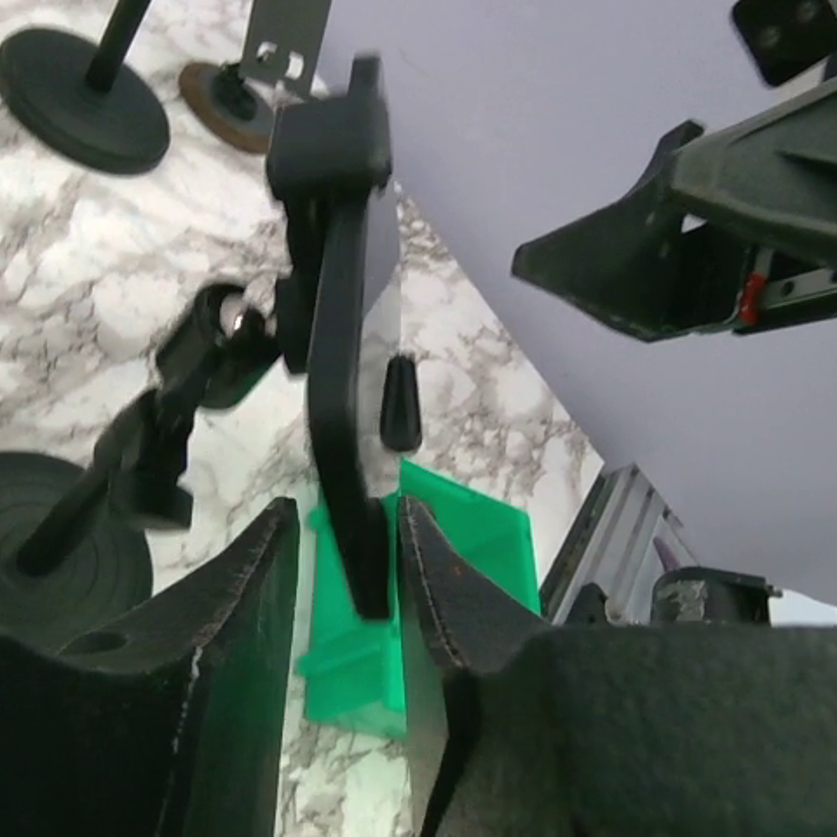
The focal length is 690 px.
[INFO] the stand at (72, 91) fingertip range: 41.1 cm.
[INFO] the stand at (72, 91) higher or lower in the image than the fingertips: Higher.
